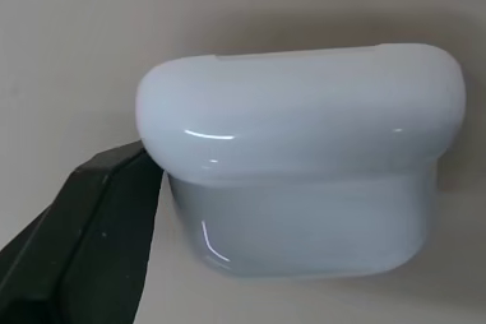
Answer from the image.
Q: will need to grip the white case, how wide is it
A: About 44 mm.
